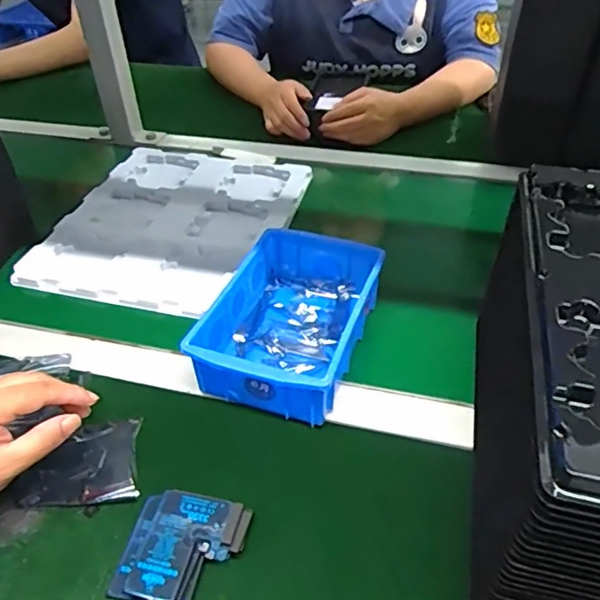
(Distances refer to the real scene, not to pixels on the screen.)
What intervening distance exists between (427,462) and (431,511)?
41 millimetres

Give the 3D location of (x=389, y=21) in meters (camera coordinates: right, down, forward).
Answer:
(0.163, -0.509, 1.025)

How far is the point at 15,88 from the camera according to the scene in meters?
1.152

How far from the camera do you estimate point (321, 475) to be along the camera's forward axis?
17.68 inches

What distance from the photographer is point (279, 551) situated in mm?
407

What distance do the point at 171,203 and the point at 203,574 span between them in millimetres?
499

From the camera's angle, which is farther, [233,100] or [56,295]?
[233,100]

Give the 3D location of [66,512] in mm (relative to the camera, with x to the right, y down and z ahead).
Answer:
(-181, 165, 437)

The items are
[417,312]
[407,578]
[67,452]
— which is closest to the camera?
[407,578]

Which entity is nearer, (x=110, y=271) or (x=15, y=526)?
(x=15, y=526)

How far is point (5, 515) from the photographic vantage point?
1.439 ft

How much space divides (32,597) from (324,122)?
2.369 ft

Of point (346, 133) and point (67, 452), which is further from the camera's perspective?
point (346, 133)

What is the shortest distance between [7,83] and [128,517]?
41.08 inches

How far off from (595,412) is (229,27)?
1.028 meters

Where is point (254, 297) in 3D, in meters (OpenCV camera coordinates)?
(-0.049, -0.002, 0.596)

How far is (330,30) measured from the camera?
3.444 ft

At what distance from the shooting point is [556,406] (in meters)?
0.286

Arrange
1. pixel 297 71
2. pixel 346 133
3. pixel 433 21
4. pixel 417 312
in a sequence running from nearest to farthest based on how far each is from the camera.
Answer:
pixel 417 312 → pixel 346 133 → pixel 433 21 → pixel 297 71

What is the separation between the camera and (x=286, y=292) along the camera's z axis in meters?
0.627

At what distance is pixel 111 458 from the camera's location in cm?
47.0

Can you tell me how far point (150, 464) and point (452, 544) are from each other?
0.798 feet

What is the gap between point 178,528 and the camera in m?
0.403
